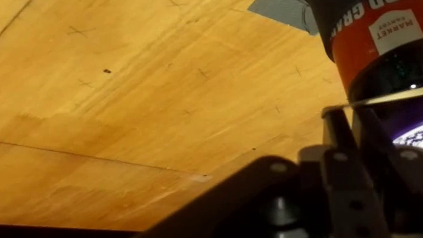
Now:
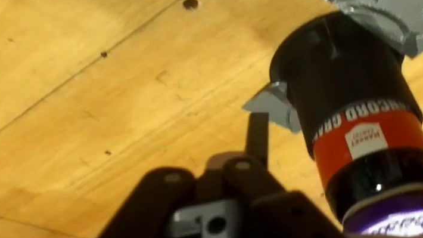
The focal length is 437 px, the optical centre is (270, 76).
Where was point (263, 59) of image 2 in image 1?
out of view
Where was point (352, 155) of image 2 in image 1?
[379, 49]
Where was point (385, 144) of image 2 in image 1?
[420, 34]
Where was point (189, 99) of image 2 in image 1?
[185, 4]
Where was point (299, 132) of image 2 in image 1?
[316, 32]
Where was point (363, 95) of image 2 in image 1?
out of view
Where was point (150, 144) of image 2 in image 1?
[151, 58]
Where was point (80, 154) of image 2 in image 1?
[78, 75]
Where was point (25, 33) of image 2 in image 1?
out of view
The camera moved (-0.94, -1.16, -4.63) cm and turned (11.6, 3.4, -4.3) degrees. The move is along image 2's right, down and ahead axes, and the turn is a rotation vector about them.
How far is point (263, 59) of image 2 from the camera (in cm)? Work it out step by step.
Match in image 1: out of view, so can't triangulate
Depth by eye ≈ 31.8 cm
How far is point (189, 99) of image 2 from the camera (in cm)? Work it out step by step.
Match in image 1: (185, 4)
Lens distortion: small
Corrected for the turn = (185, 4) rotated by (-11.6, -3.4, 4.3) degrees = (161, 86)
Parallax in x = 161 − 189 = -28 px
Pixels from centre = 161 − 270 = -109 px
Depth = (focal length × move right − pixels from centre × move ahead) ÷ parallax = (437 × (-0.94) − (-109) × (-4.63)) ÷ (-28) = (-410.78 − 504.67) ÷ (-28) = -915.45 ÷ (-28) = 32.7 cm
